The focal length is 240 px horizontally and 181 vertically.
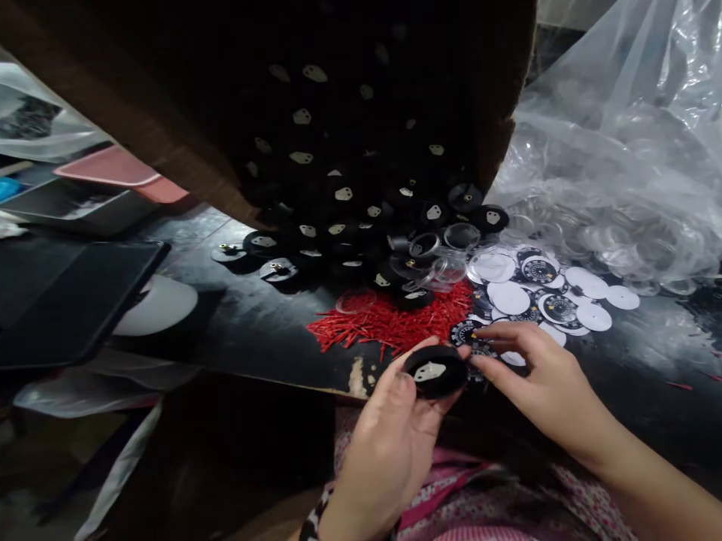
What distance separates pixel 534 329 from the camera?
169mm

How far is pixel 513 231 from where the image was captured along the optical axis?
296 mm

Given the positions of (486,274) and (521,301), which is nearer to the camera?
(521,301)

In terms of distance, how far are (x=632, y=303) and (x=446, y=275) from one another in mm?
254

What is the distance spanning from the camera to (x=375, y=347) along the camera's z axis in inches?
11.33

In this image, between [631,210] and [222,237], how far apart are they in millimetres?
598

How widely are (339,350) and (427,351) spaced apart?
139 mm

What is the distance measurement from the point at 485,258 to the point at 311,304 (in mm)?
232

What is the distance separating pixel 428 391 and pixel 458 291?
0.499 ft

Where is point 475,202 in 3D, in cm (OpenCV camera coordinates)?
(14.3, -12.1, 28.7)

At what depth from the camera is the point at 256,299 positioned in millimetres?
377

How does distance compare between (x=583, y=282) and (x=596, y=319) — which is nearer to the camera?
(x=596, y=319)

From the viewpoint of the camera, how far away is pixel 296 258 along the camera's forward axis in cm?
38.0

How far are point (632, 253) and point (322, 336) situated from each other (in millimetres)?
425

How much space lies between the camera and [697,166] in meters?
0.18

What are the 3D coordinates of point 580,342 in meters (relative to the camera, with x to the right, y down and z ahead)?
(0.243, 0.116, 0.211)

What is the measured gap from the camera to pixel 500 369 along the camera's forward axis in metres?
0.17

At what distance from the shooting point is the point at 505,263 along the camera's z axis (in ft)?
0.90

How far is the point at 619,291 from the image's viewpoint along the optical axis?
223mm

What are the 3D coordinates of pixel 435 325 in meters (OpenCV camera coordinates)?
(0.081, 0.085, 0.264)
